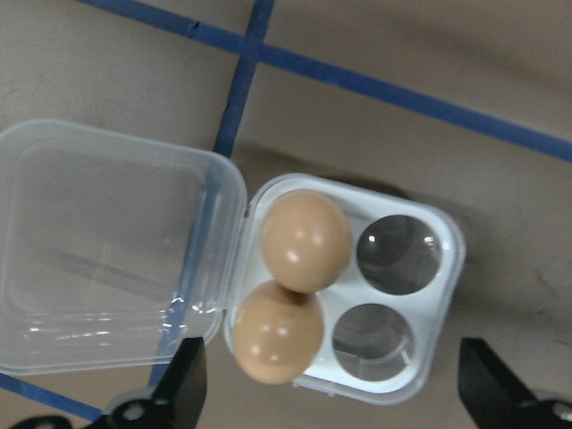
Find the distance between the surface at (306, 340) and the camera.
(A) 22 millimeters (B) 90 millimeters (C) 184 millimeters (D) 44 millimeters
C
Which sits closer to the camera, the small white egg tray seen at (447, 269) or the surface at (121, 336), in this frame?
(A) the surface at (121, 336) (B) the small white egg tray seen at (447, 269)
B
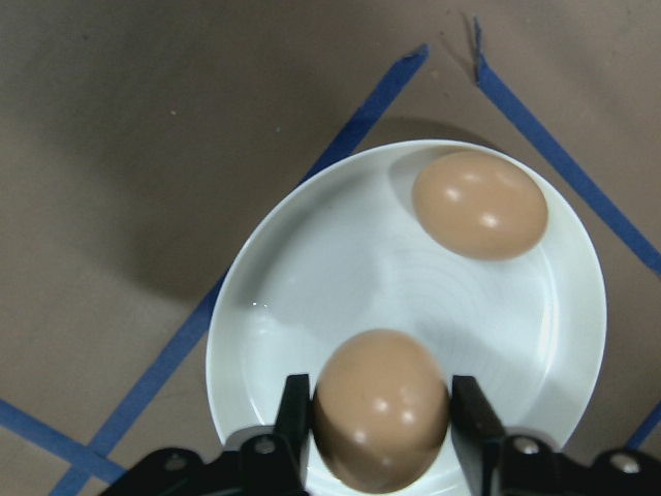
Find the distance between the white plate seen at (310, 289) and the camera.
(A) 115 millimeters (B) 206 millimeters (C) 371 millimeters
B
Which sits closer to the camera, the surface at (608, 290) or the brown egg seen at (382, 408), in this frame?
(A) the brown egg seen at (382, 408) (B) the surface at (608, 290)
A
